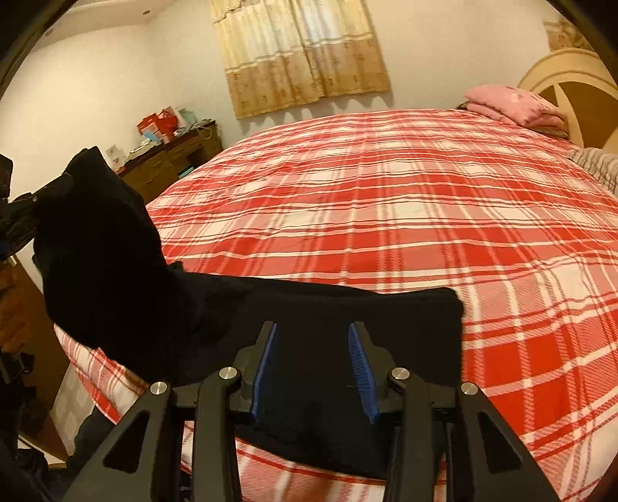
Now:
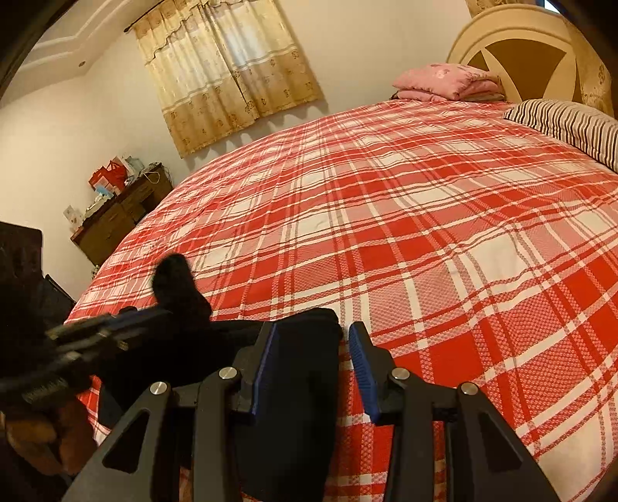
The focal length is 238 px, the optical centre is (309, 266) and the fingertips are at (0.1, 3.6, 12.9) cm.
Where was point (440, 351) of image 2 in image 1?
[532, 344]
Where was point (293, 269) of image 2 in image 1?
[399, 248]
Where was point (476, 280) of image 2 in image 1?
[558, 294]
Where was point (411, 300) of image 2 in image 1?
[510, 298]
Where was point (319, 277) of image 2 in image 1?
[426, 261]
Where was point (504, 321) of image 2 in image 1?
[575, 330]
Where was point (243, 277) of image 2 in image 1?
[338, 244]
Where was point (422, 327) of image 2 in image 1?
[519, 322]
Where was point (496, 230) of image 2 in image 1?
[569, 259]
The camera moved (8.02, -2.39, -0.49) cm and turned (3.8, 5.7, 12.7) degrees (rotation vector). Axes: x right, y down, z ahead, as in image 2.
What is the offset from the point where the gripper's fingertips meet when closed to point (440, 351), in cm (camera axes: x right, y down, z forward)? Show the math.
In image 1: (532, 344)
Lens distortion: too large to triangulate
Estimated depth: about 12.9 cm
Right of the camera: about 8.4 cm
Down from the camera: about 5.5 cm
From the fingertips = (right, down, depth) - fingertips = (8.4, 5.5, 12.9) - (0.1, 3.6, 12.9) = (8.3, 1.9, 0.0) cm
Between the fingers? no
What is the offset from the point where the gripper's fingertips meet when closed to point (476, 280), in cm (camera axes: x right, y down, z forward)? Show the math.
In image 1: (558, 294)
Lens distortion: too large to triangulate
Estimated depth: about 14.4 cm
Right of the camera: about 12.4 cm
Down from the camera: about 1.0 cm
From the fingertips = (right, down, depth) - fingertips = (12.4, 1.0, 14.4) - (0.1, 3.6, 12.9) = (12.3, -2.6, 1.5) cm
Between the fingers? no
